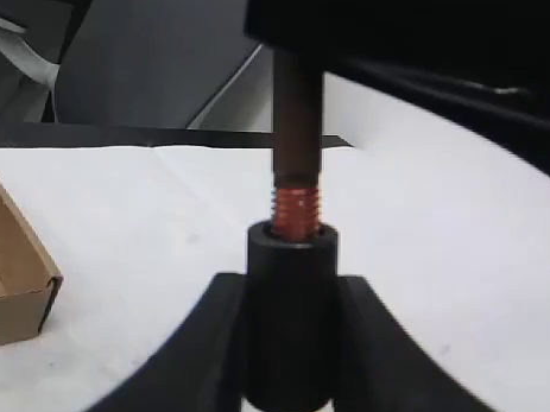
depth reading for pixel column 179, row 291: 42.0 centimetres
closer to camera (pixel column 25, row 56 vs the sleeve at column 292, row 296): the sleeve at column 292, row 296
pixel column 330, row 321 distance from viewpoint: 11.1 centimetres
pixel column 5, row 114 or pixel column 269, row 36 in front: pixel column 269, row 36
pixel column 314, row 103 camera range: 10.4 centimetres
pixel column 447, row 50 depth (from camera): 9.2 centimetres
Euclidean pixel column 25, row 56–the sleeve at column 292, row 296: 122.7 centimetres
